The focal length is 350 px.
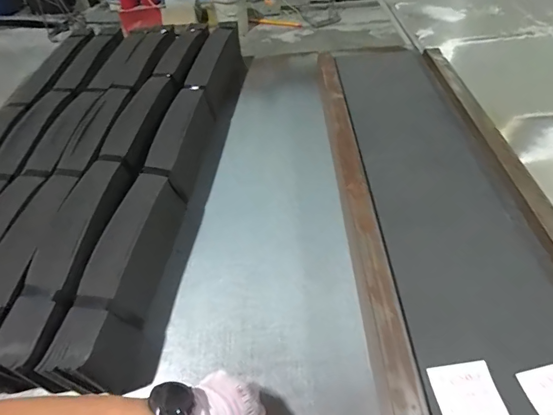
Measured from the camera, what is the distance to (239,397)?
404 mm

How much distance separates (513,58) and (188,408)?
1.37m

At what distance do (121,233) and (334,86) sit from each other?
59.7 cm

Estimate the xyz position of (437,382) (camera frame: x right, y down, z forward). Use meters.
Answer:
(0.204, 0.221, 0.446)

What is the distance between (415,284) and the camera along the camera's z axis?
0.59 m

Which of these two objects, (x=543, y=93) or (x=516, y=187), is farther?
(x=543, y=93)

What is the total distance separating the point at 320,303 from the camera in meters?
0.58

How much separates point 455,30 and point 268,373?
1.50 m

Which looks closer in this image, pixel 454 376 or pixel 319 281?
pixel 454 376

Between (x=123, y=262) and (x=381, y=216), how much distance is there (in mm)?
431

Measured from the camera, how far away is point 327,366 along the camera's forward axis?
516 mm

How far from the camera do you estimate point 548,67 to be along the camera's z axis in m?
1.17

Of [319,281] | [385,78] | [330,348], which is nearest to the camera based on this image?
[330,348]

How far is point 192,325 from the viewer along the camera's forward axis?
57.2 centimetres

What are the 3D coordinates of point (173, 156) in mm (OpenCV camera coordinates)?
(-201, -99, 690)

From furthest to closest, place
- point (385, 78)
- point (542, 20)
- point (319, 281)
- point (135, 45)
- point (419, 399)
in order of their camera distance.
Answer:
point (542, 20), point (135, 45), point (385, 78), point (319, 281), point (419, 399)

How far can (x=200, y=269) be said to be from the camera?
25.27 inches

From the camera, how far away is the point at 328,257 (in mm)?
634

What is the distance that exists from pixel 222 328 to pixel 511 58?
124.8 cm

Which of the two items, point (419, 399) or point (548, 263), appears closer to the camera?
point (419, 399)

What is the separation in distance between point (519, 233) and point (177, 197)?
60.7cm

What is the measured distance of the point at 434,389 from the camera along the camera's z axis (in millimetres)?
441
